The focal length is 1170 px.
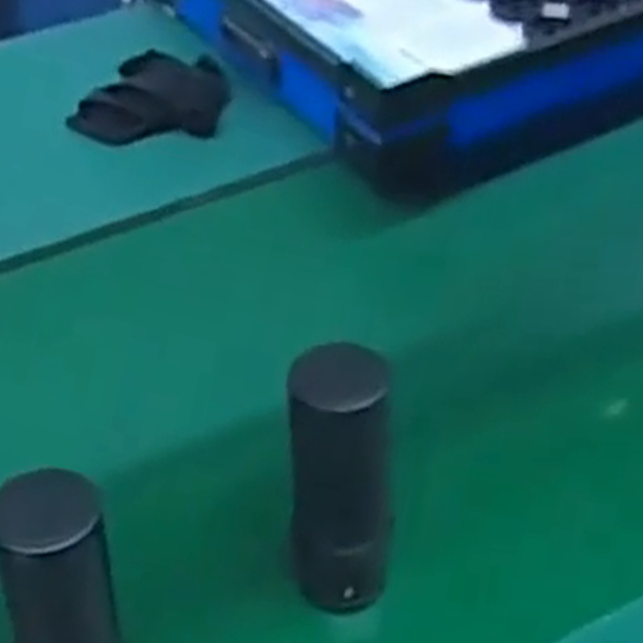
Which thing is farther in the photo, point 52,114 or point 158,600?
point 52,114

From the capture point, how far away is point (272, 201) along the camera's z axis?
1059mm

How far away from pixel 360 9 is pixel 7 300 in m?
0.486

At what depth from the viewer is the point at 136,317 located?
1064 mm

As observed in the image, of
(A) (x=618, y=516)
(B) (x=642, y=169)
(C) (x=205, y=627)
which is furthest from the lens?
(B) (x=642, y=169)

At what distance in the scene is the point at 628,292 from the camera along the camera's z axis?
94.9 cm

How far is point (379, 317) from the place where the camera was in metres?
1.035

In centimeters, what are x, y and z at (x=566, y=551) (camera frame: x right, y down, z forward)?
(20.3, 19.0, 95.7)

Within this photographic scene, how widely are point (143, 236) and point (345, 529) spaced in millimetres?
476

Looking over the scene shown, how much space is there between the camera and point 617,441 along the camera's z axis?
0.947 meters

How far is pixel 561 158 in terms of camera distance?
1075 millimetres

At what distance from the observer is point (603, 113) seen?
110.8 centimetres

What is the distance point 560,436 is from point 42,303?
46.2 centimetres

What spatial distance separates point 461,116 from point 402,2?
0.299 m

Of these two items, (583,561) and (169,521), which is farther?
(583,561)

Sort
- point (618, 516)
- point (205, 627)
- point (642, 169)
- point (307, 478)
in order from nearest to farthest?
point (307, 478) < point (205, 627) < point (618, 516) < point (642, 169)

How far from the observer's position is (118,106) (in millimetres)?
1076

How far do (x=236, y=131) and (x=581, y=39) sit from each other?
0.315m

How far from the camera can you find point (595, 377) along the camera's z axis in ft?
3.131

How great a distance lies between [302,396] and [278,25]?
1.778 feet

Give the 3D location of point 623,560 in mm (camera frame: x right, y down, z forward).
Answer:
(244, 193, 937)

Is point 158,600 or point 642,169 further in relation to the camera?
point 642,169

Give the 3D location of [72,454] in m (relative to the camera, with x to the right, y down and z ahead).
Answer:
(-0.228, 0.122, 1.059)
